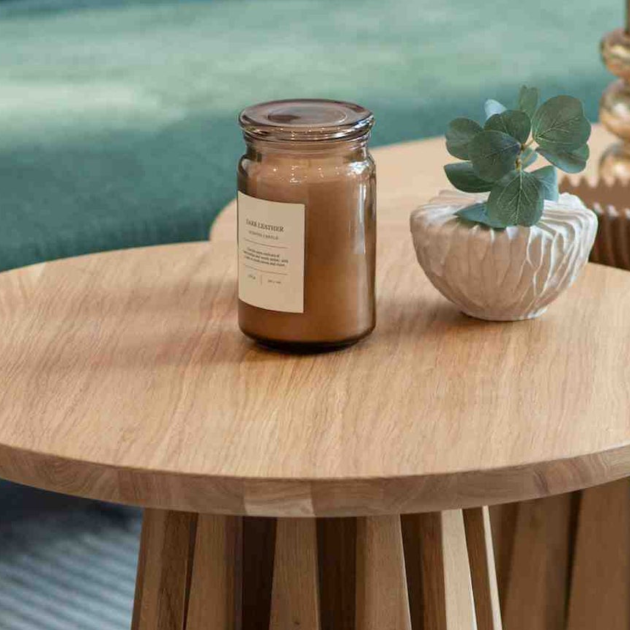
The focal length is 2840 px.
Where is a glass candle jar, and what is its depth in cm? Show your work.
Location: (305, 224)
Edges: (305, 99), (305, 349)
Apparent size = 349 - 99 = 250 px
Physical size ≈ 14.2 cm
Depth = focal length · physical size / apparent size = 2840 · 14.2 / 250 = 161.3 cm
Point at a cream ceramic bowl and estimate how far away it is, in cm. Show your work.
Location: (502, 256)
Edges: (414, 254), (587, 257)
Apparent size = √((587 - 414)² + (257 - 254)²) = 173 px
Physical size ≈ 10.1 cm
Depth = focal length · physical size / apparent size = 2840 · 10.1 / 173 = 165.8 cm
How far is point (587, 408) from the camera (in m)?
1.568
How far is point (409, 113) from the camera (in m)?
2.370
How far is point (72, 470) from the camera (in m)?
1.501
